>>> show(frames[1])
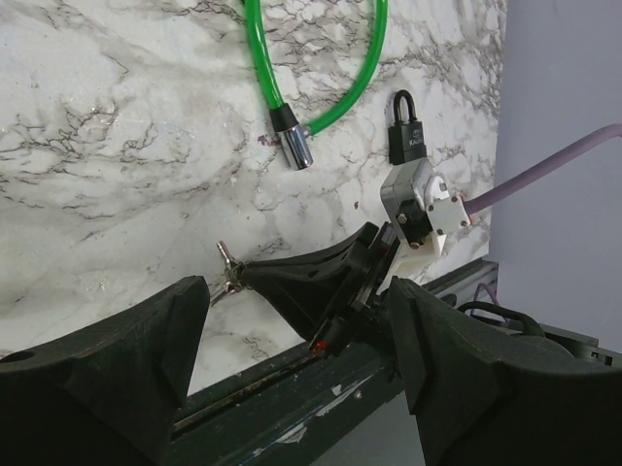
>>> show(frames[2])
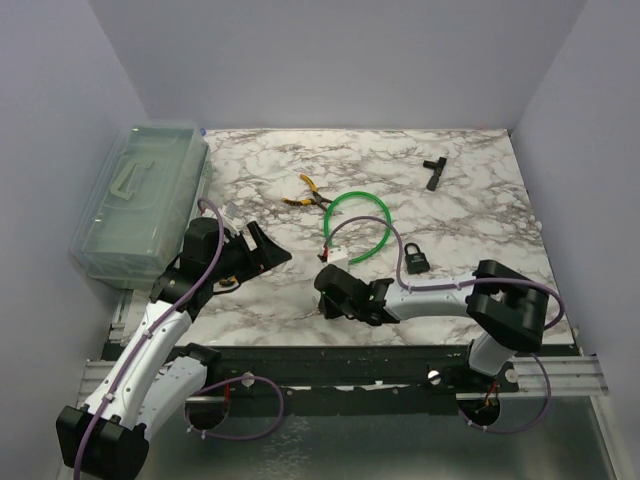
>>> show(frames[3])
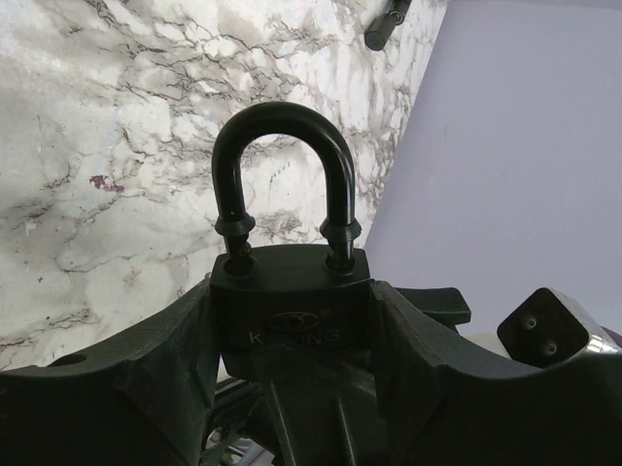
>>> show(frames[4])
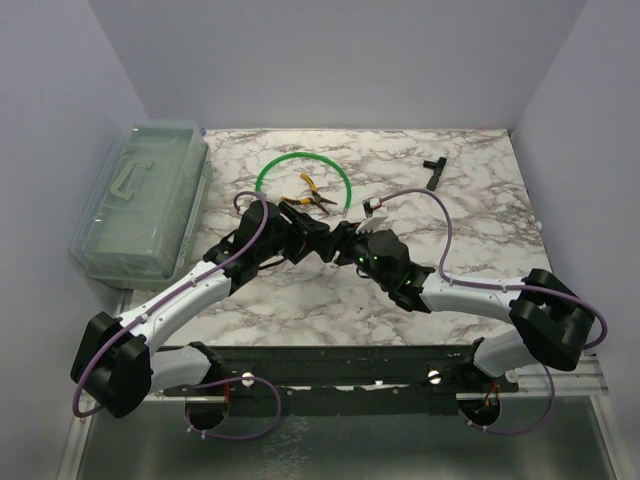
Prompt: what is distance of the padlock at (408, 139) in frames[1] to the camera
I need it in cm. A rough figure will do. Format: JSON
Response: {"answer_cm": 46}

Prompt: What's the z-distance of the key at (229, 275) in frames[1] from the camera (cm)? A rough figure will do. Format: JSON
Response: {"answer_cm": 33}

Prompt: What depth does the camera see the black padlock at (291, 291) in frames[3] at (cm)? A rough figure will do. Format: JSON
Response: {"answer_cm": 12}

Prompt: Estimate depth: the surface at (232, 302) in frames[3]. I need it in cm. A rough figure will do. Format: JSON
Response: {"answer_cm": 12}

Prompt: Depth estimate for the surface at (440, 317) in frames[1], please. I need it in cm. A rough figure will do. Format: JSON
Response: {"answer_cm": 10}

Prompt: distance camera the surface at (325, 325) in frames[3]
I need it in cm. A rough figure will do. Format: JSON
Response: {"answer_cm": 12}

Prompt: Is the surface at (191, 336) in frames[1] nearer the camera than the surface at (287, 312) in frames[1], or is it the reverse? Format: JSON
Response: {"answer": "surface at (191, 336) in frames[1]"}

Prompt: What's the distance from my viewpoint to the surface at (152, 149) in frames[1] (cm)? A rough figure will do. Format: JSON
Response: {"answer_cm": 27}

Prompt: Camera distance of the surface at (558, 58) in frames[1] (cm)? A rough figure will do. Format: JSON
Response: {"answer_cm": 68}

